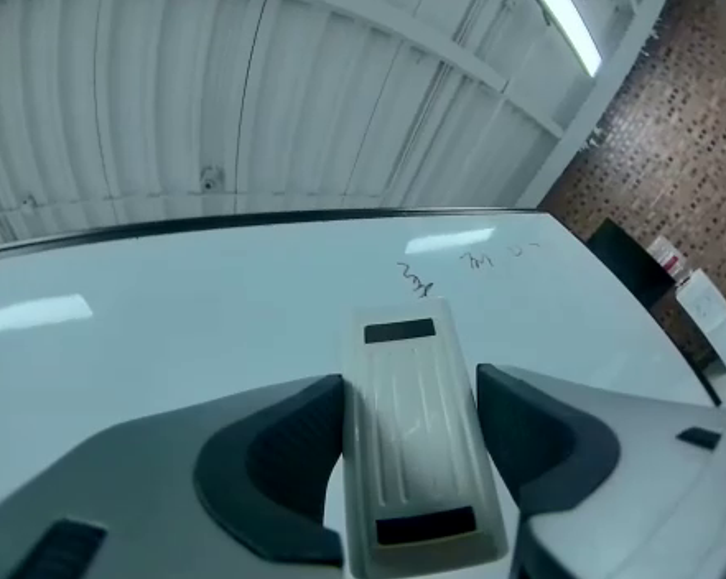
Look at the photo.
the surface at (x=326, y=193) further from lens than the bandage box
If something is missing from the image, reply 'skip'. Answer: skip
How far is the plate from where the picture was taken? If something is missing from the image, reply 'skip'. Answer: skip
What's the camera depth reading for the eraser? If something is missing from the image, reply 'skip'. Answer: 8 cm
